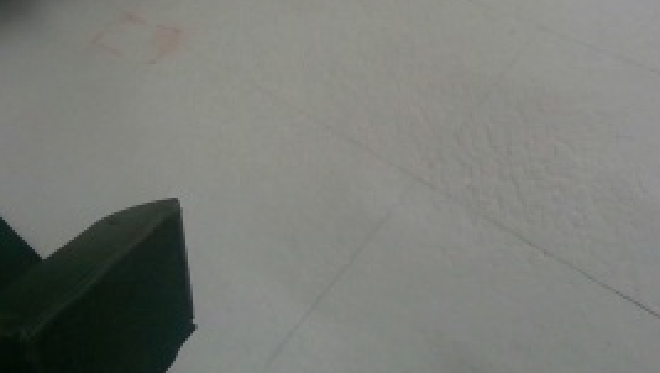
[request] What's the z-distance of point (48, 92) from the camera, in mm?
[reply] Approx. 280 millimeters
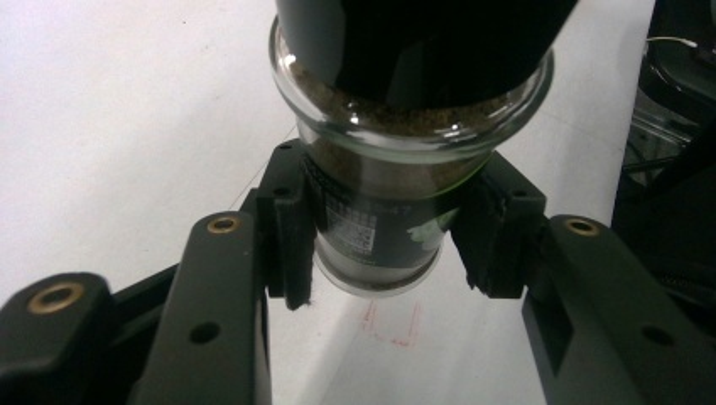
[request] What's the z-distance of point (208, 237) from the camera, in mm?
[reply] Approx. 74 millimeters
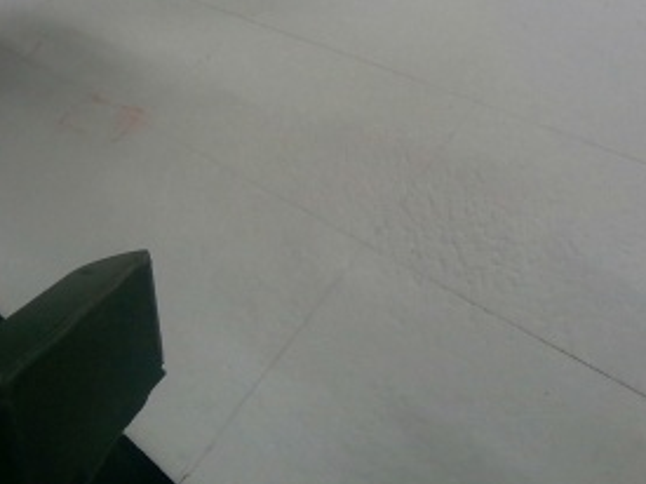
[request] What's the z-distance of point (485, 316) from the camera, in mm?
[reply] Approx. 183 millimeters
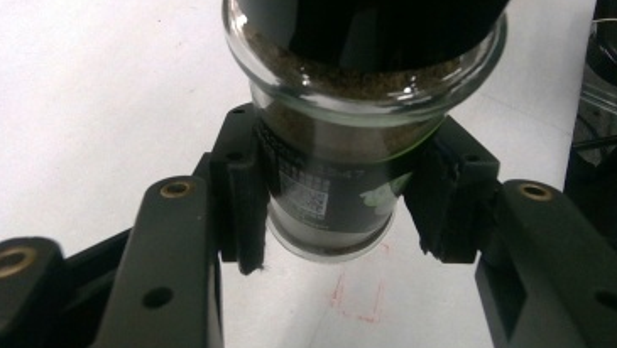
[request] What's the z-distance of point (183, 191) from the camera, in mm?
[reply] Approx. 80 millimeters
